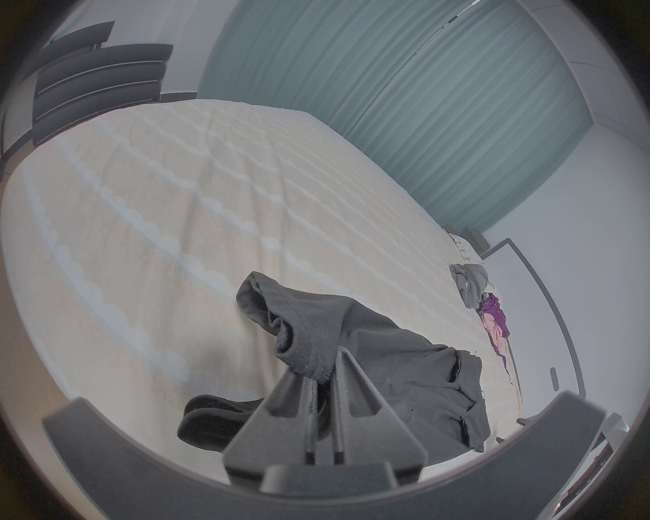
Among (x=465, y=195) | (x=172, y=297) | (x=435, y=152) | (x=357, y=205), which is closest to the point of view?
(x=172, y=297)

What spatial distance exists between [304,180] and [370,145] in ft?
4.329

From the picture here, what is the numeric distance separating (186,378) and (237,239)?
0.448 feet

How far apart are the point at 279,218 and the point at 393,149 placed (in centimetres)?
149.8

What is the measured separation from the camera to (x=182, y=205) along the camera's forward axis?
152 millimetres

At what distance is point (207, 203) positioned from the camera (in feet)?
0.568

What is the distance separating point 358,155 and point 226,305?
41.94 inches

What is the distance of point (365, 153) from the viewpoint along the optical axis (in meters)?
1.342

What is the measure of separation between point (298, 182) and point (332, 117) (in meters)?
1.361

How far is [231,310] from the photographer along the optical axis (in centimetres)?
13.4

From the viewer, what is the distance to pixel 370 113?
1.116m

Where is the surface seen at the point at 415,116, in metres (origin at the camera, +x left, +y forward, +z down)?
(-0.719, 1.038, -1.132)

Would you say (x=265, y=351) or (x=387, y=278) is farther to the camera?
(x=387, y=278)

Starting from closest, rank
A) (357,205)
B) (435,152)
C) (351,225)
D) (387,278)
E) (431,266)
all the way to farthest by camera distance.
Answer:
(387,278), (351,225), (357,205), (431,266), (435,152)

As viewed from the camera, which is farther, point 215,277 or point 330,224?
point 330,224

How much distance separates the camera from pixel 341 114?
1.167 metres

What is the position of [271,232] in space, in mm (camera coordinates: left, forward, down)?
(64, 208, -34)

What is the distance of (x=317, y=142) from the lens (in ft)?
1.905

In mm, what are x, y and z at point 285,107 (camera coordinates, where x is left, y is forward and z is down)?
(335, 1197, -1317)

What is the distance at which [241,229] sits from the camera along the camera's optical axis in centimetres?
18.4

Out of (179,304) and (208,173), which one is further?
(208,173)

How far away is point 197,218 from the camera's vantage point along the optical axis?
0.156m

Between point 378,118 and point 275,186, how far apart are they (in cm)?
142.3
